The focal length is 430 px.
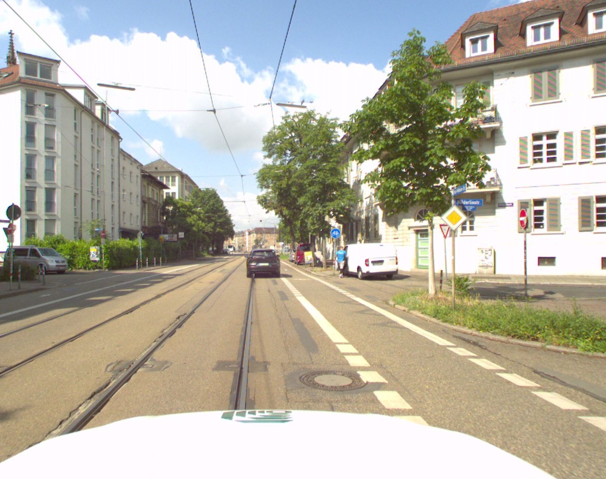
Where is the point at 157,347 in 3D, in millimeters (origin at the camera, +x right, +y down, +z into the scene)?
(-2273, 1650, 6401)

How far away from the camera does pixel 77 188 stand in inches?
1535

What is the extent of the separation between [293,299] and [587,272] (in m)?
17.2

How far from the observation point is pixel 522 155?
23800 millimetres

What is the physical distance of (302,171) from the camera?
3023cm

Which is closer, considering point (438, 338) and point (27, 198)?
point (438, 338)

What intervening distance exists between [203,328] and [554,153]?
2187 centimetres

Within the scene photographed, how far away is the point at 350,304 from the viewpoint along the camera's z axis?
11986 millimetres

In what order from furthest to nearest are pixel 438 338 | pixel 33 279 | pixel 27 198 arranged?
1. pixel 27 198
2. pixel 33 279
3. pixel 438 338

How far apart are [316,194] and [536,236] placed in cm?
1360

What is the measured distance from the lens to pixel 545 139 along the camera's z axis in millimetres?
23693

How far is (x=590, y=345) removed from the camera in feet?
23.5

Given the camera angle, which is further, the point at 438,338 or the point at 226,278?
the point at 226,278

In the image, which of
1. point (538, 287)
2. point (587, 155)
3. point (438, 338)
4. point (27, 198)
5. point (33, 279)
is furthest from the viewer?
point (27, 198)

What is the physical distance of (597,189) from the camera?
22763mm

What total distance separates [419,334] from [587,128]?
2009cm

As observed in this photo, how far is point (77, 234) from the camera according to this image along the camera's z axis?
3883 centimetres

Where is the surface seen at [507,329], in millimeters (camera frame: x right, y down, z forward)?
(3527, 1580, 8129)

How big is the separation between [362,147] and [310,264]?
23.7 meters

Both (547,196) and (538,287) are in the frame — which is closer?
(538,287)

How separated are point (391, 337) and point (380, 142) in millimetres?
6201

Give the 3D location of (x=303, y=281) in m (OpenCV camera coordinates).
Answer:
(-0.15, 1.90, 19.59)

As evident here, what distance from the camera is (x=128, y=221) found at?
54.8 m
